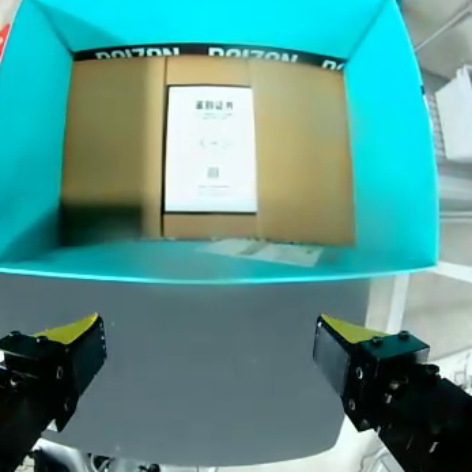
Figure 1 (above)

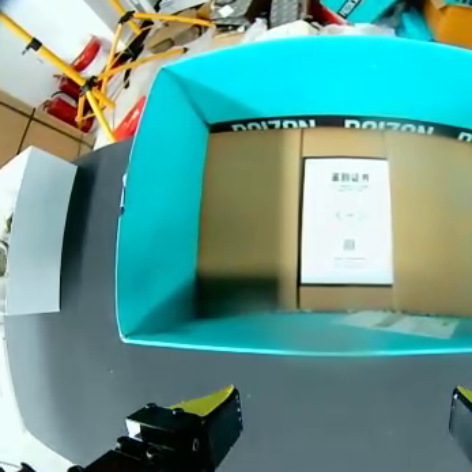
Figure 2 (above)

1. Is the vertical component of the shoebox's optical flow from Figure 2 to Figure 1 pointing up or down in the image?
up
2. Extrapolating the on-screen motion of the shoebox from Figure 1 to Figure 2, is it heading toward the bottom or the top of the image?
the bottom
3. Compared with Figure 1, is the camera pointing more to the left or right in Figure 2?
left
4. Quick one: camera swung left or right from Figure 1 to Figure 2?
left
